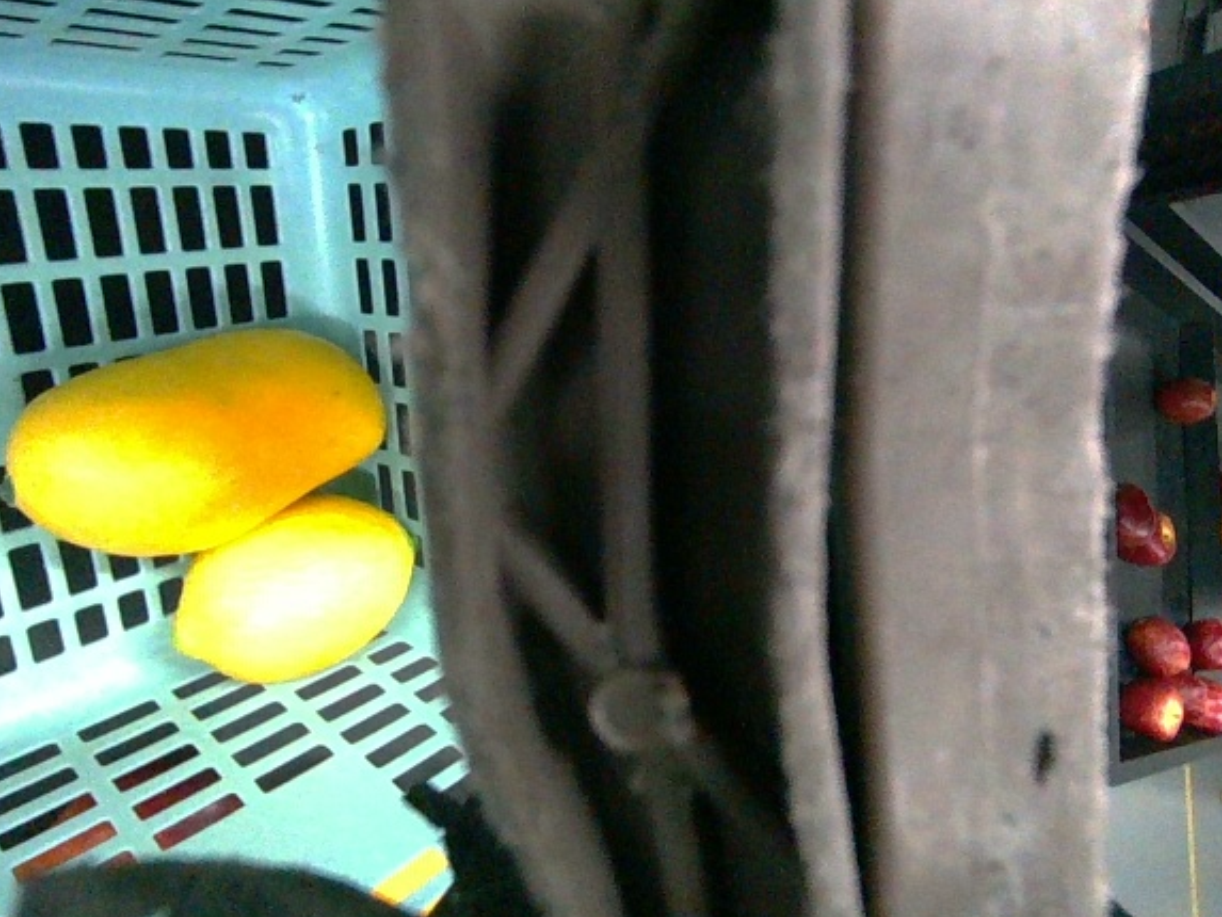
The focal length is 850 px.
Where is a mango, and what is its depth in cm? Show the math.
Location: (165, 453)
Edges: (169, 350), (223, 541)
Size in the image = sqrt((223 - 169)**2 + (541 - 350)**2) = 198 px
Actual size ~ 6.2 cm
Distance = focal length * actual size / size in the image = 850 * 6.2 / 198 = 26.6 cm
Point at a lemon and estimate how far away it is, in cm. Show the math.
Location: (282, 602)
Edges: (258, 528), (331, 663)
Size in the image = sqrt((331 - 258)**2 + (663 - 528)**2) = 153 px
Actual size ~ 5.4 cm
Distance = focal length * actual size / size in the image = 850 * 5.4 / 153 = 30.0 cm
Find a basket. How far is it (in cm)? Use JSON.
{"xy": [169, 133], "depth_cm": 27.9}
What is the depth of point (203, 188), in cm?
28.8
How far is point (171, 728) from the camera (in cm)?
27.8
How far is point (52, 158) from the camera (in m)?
0.257
